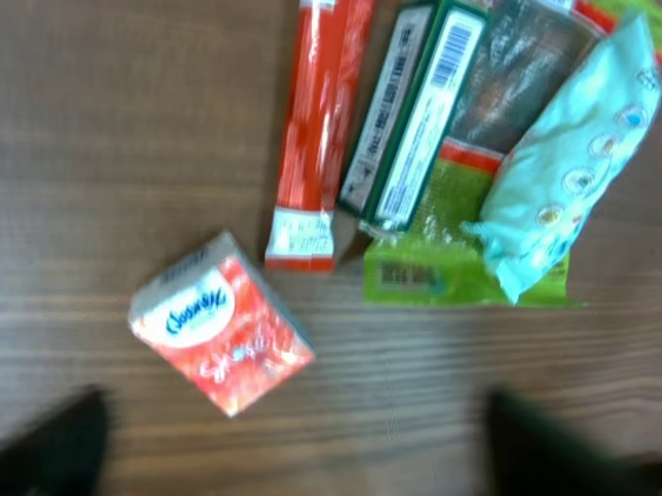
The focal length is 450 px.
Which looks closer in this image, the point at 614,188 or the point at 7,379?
the point at 7,379

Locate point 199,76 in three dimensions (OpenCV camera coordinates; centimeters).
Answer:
(-5.2, -6.7, 17.2)

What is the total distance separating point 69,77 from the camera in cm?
15.4

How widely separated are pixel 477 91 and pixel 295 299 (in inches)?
5.14

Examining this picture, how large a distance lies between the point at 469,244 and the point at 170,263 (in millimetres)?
149

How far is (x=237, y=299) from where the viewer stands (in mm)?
183

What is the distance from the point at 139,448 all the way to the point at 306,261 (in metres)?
0.14

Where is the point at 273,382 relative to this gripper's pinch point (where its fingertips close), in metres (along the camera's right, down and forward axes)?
(-0.019, 0.030, 0.115)

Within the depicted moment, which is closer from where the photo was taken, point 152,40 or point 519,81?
point 152,40

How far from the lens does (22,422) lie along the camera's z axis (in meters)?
0.20

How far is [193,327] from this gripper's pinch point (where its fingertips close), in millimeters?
98

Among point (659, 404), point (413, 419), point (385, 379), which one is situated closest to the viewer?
point (385, 379)

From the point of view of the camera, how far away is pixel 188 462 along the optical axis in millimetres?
245

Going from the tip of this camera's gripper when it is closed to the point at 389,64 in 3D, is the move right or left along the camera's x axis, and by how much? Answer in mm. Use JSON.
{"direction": "right", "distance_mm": 32}

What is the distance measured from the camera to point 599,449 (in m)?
0.43

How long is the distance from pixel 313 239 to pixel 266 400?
4.06 inches

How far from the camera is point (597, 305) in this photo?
0.34 m

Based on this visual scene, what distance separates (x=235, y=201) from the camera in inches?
7.78

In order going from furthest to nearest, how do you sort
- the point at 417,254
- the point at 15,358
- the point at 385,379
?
the point at 385,379, the point at 417,254, the point at 15,358

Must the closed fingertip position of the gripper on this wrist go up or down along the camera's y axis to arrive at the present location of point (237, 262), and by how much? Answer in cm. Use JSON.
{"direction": "up", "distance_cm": 2.8}

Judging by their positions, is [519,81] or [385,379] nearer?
[519,81]

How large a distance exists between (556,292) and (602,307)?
3.26 inches

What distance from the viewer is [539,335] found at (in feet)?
1.06

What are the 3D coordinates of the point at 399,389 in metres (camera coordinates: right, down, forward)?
(0.043, 0.090, 0.289)

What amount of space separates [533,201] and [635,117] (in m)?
0.05

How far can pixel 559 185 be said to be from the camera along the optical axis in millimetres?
197

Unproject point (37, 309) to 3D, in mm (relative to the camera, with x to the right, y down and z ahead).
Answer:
(-124, 26, 180)
